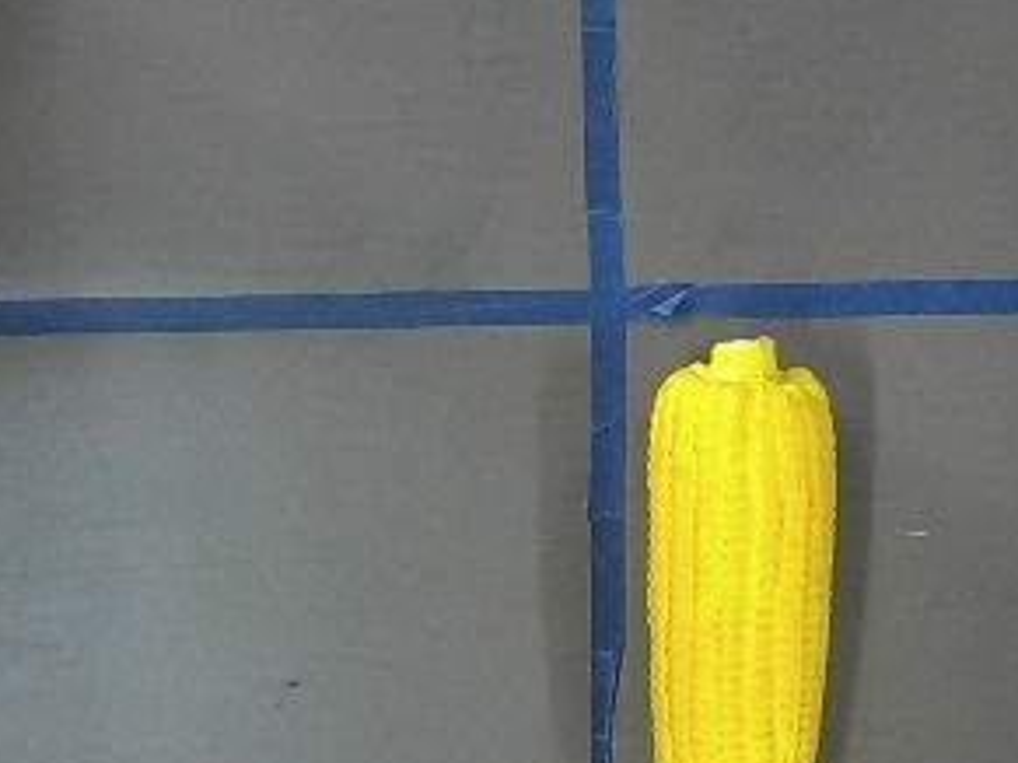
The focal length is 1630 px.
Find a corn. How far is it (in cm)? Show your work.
Pixel: (739, 425)
Edges: (652, 666), (823, 666)
Apparent size = 823 - 652 = 171 px
True size ~ 4.7 cm
Depth = focal length * true size / apparent size = 1630 * 4.7 / 171 = 44.8 cm
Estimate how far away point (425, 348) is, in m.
0.464
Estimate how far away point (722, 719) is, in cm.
43.9
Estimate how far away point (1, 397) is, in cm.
46.2
